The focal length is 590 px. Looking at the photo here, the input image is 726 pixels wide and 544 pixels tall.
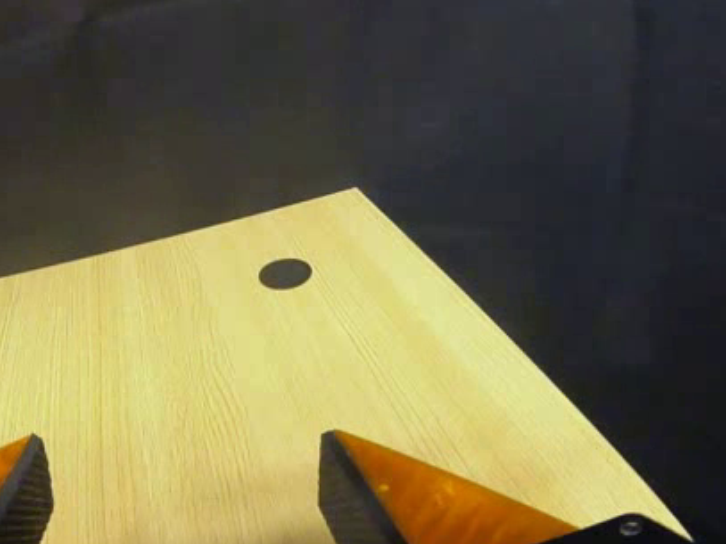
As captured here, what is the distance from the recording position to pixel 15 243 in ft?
1.81

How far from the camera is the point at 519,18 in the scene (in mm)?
594

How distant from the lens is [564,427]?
393 mm

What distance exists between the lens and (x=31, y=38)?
0.41m

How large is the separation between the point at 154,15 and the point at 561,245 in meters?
0.63

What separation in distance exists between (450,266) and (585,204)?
218mm

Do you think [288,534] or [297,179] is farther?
[297,179]

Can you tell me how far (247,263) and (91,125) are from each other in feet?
0.75

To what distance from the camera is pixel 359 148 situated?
2.171ft

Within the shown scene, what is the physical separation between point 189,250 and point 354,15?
0.34 m

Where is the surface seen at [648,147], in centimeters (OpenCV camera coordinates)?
(40.9, -16.7, 70.8)

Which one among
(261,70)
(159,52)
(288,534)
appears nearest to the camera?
(288,534)

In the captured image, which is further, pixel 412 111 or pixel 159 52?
pixel 412 111

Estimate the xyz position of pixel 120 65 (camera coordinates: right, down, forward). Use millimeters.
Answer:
(-220, -221, 469)

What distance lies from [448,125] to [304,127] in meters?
0.18

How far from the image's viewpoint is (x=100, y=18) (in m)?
0.43

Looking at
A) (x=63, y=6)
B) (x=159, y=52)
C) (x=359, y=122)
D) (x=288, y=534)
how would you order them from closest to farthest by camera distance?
1. (x=288, y=534)
2. (x=63, y=6)
3. (x=159, y=52)
4. (x=359, y=122)

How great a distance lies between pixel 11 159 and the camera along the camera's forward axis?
484 mm

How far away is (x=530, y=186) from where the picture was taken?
72.3cm

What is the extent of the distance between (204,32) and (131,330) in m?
0.33

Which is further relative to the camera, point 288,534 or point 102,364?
point 102,364

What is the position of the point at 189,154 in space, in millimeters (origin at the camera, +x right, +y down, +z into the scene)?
(-180, -141, 573)

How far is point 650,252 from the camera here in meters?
0.83
